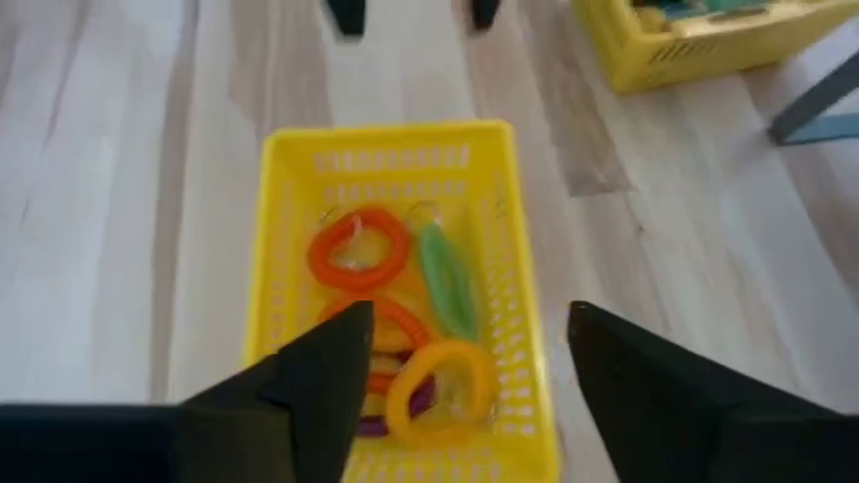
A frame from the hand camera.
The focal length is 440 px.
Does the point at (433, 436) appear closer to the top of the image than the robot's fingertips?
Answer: no
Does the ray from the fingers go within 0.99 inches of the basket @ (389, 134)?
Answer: no
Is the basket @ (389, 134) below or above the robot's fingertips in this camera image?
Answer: above
